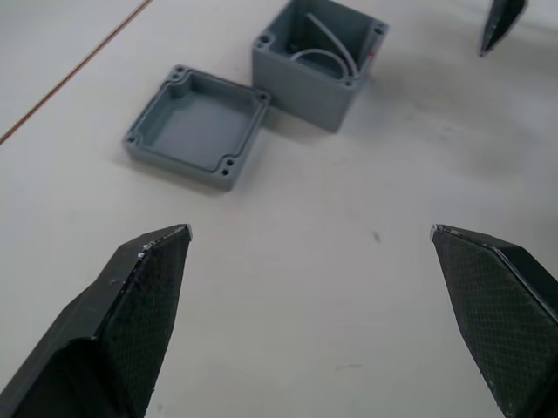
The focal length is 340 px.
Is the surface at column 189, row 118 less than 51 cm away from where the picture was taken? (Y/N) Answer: Y
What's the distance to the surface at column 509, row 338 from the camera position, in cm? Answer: 6.7 cm
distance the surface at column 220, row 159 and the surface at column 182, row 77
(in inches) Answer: 2.8 in
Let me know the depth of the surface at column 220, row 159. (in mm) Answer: 213 mm
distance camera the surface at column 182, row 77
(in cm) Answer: 23.5 cm
